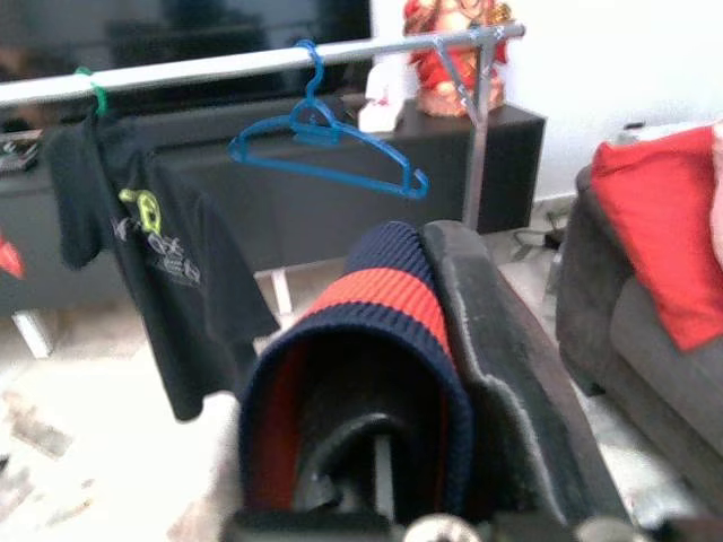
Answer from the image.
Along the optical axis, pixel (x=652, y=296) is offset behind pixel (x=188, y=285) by 11.5 cm.
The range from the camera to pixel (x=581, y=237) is 99.3 cm.
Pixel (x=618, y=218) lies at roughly 80.9 cm from the camera.
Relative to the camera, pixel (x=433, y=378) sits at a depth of 8.2 cm.
